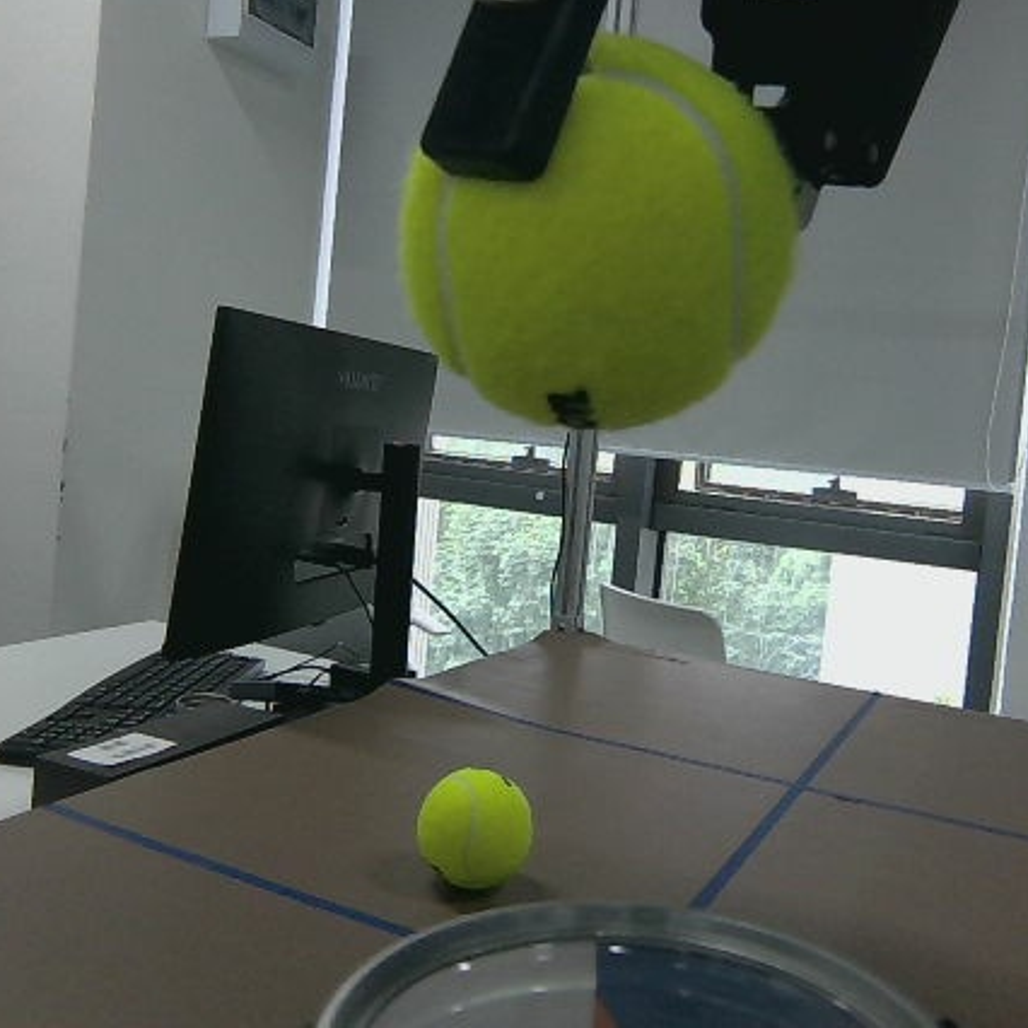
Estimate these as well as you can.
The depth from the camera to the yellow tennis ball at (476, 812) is 64.2 cm.
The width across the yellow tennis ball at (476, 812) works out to 6.8 cm.
